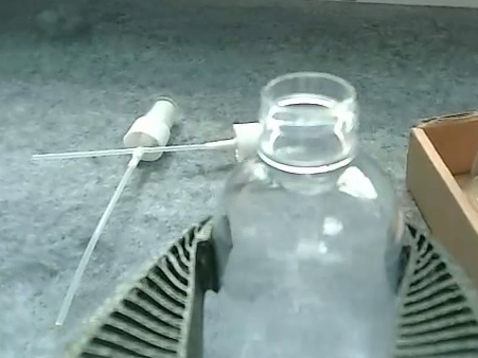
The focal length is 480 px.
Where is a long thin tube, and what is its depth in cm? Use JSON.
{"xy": [137, 157], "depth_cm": 27.3}
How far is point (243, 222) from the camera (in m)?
0.11
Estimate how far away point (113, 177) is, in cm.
27.8
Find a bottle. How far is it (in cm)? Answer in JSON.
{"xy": [306, 305], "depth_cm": 10.7}
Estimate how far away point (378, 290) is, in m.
0.11
